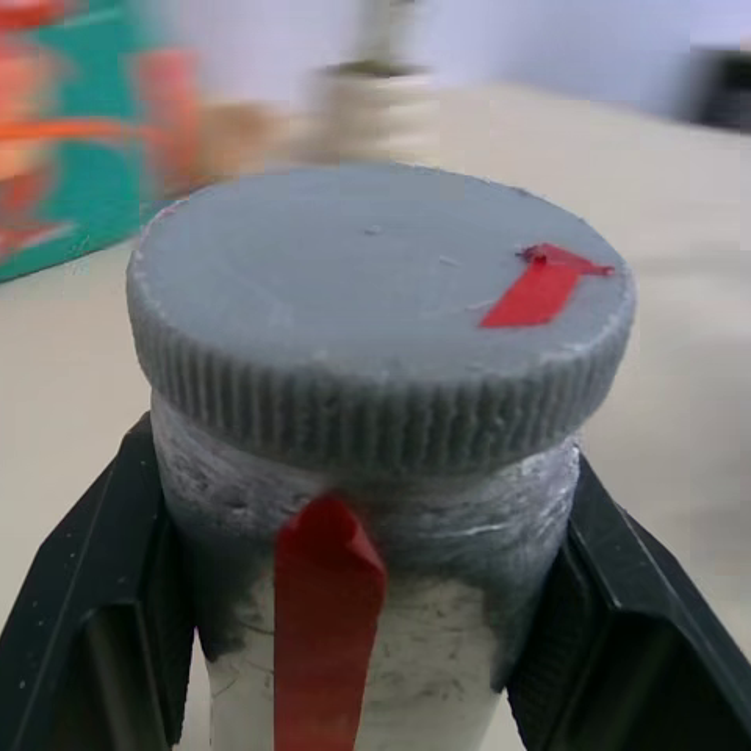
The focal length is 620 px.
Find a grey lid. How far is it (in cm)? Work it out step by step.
Position in the image: (309, 304)
Edge pixels: (129, 310), (630, 326)
Apparent size = √((630 - 129)² + (326 - 310)²) = 501 px
Real size ≈ 4.5 cm
Depth = focal length × real size / apparent size = 620 × 4.5 / 501 = 5.6 cm
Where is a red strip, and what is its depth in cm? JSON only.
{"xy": [537, 296], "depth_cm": 5.6}
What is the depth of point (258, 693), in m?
0.070
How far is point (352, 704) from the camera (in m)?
0.065
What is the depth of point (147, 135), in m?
0.399
